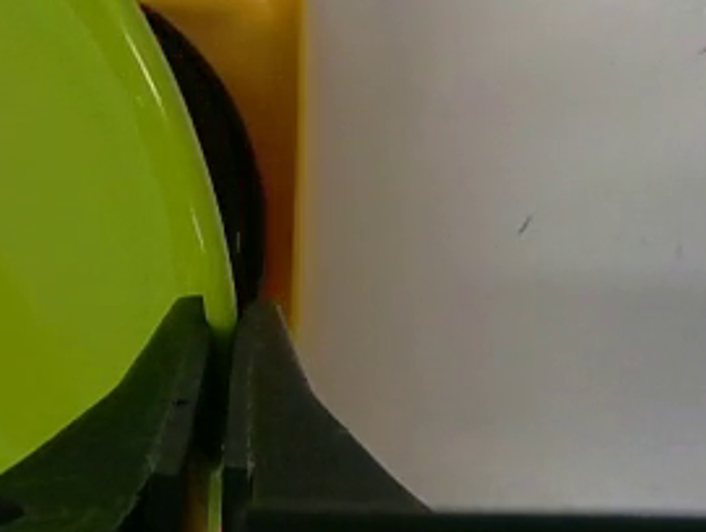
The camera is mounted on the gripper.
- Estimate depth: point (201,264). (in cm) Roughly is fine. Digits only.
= 14
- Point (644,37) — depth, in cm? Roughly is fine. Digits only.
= 32
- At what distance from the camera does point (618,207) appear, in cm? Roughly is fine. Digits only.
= 32
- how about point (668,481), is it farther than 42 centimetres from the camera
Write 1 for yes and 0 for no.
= 0
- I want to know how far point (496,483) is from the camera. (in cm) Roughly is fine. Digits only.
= 32
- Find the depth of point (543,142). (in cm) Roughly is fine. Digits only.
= 32
